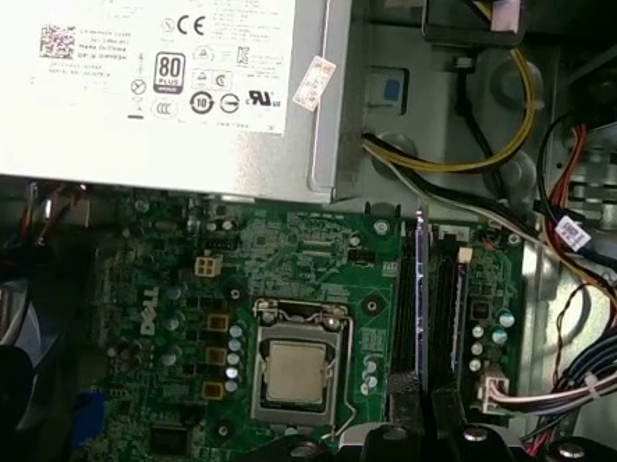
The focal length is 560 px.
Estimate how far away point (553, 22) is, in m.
0.266
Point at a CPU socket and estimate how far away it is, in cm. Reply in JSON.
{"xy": [301, 354], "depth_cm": 29.5}
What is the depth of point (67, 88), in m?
0.162
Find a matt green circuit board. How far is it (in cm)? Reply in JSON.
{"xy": [223, 299], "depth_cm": 30.0}
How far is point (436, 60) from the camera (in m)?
0.314
